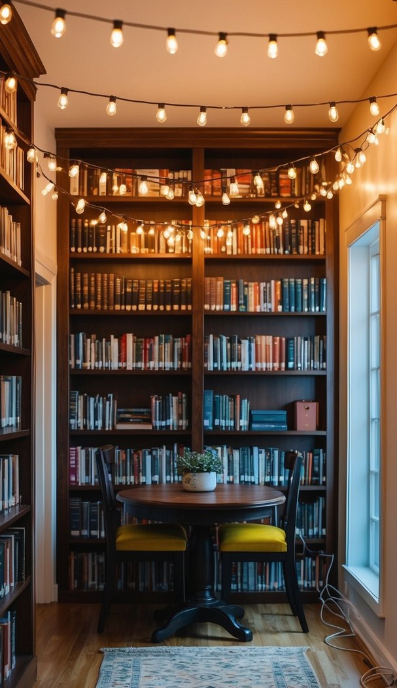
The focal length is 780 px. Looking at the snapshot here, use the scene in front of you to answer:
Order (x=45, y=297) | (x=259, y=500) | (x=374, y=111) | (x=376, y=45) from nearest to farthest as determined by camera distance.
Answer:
(x=376, y=45)
(x=374, y=111)
(x=259, y=500)
(x=45, y=297)

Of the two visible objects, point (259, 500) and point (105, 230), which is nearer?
point (259, 500)

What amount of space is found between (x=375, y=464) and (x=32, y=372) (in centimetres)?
209

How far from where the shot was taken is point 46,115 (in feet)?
16.1

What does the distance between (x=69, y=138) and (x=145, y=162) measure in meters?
0.56

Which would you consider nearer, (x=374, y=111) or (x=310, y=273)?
(x=374, y=111)

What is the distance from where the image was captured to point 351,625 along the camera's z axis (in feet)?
15.0

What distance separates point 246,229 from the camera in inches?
187

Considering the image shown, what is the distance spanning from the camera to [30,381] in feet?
12.1

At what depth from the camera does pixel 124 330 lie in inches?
213

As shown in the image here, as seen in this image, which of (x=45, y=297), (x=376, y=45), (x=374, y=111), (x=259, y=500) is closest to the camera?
(x=376, y=45)

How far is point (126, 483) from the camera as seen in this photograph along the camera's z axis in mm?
5142

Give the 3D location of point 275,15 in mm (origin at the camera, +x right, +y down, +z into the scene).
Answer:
(352, -1500, 3570)

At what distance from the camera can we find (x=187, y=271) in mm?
5443

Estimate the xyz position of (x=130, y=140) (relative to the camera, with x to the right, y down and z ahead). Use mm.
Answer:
(-453, -1354, 5211)

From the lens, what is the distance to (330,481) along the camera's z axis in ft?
16.8

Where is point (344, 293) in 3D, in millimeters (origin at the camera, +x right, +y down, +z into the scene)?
(934, -322, 5008)

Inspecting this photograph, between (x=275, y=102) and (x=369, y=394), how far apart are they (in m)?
1.86

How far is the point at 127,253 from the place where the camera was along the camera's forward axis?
5224 millimetres

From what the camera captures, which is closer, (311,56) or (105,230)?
(311,56)

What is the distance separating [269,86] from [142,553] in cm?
275

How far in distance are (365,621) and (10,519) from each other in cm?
212

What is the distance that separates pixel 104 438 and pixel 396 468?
7.60 ft
